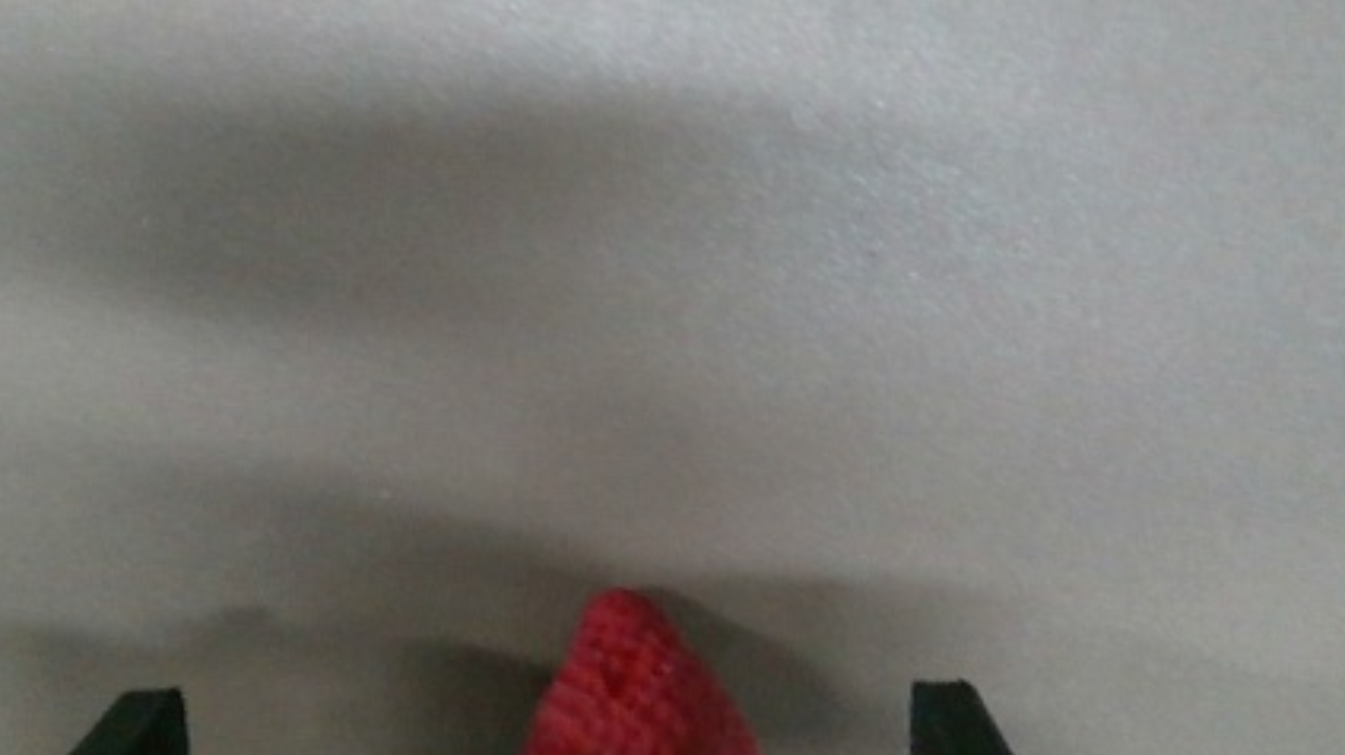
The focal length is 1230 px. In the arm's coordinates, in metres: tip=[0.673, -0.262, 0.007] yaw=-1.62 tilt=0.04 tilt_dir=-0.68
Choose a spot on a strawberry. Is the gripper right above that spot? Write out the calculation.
Strawberry: pixel (642, 753)
Spot straight below the gripper: (552, 705)
Offset right in the picture ≈ 0.012 m
Offset up in the picture ≈ 0.000 m
Picture right, in the arm's axes = (cos(yaw), sin(yaw)) = (cos(-1.62), sin(-1.62)) = (-0.049, -0.999)
Picture up, in the arm's axes = (-sin(yaw), cos(yaw)) = (0.999, -0.049)
Move = offset right · picture right + offset up · picture up = 0.012 · (-0.049, -0.999) + 0.000 · (0.999, -0.049) = (-0.001, -0.012) m
Target = tip + move = (0.673, -0.262) + (-0.001, -0.012) = (0.672, -0.274) m
Distance to move = √((-0.001)² + (-0.012)²) = 0.012 m
Lined up (within 0.02 m)? 0.012 < 0.02, so yes
